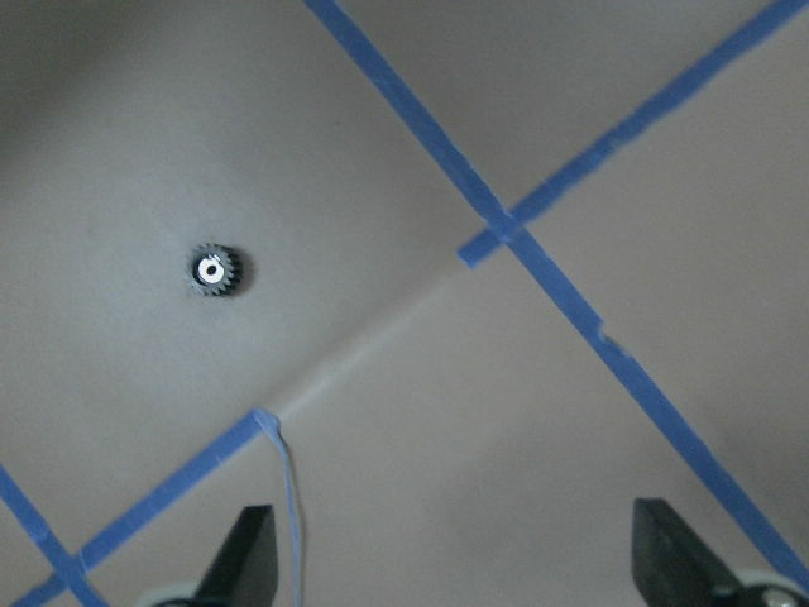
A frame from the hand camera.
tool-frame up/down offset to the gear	6.2 cm up.
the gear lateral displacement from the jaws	9.2 cm left.
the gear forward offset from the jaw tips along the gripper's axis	9.3 cm.
